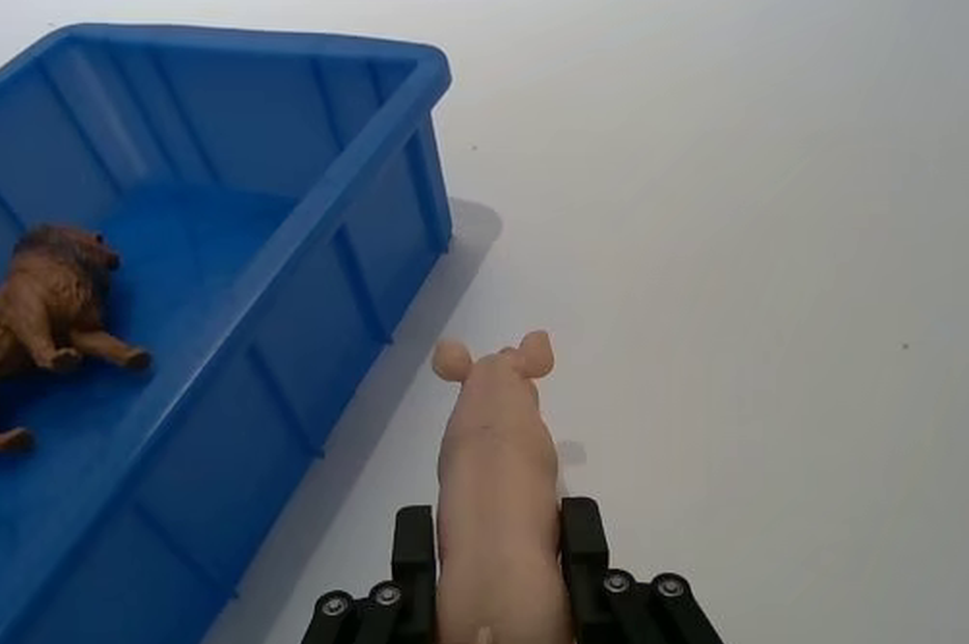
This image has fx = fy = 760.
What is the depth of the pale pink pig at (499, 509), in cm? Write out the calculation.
Real size ≈ 2.5 cm
Edges: (439, 514), (556, 505)
Size in the image = √((556 − 439)² + (514 − 505)²) = 117 px
Distance = focal length × real size ÷ size in the image = 760 × 2.5 ÷ 117 = 16.2 cm
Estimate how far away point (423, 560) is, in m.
0.154
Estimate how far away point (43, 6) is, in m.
0.511
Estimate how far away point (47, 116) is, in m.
0.301
